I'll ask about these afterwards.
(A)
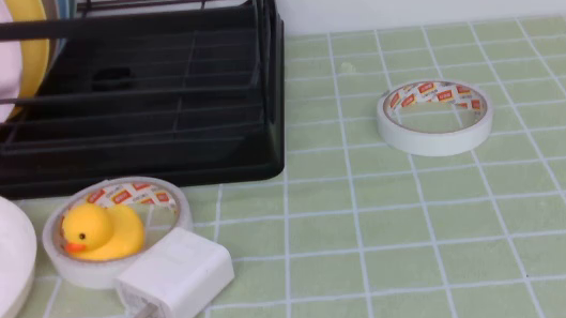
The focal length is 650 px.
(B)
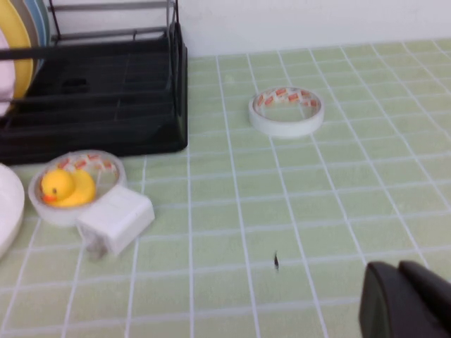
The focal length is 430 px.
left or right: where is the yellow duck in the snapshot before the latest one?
left
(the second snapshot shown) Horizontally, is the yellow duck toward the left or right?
left
